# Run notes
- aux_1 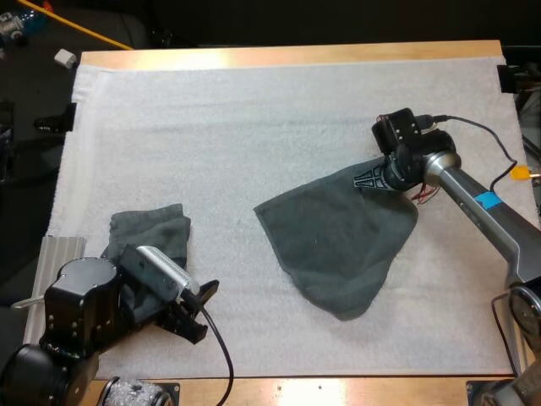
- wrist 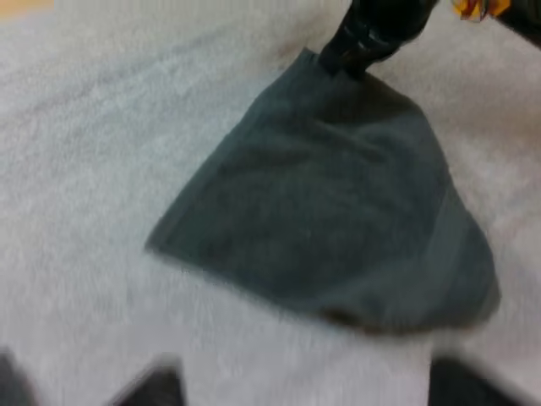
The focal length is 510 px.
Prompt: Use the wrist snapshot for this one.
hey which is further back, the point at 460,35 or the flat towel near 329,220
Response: The point at 460,35.

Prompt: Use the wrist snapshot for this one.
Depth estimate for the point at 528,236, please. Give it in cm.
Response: 43.6 centimeters.

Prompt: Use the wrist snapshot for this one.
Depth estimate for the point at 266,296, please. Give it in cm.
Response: 36.8 centimeters.

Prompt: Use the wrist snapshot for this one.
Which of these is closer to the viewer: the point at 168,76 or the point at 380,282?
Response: The point at 380,282.

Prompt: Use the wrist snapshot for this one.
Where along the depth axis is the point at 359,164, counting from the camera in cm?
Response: 44.2 centimeters.

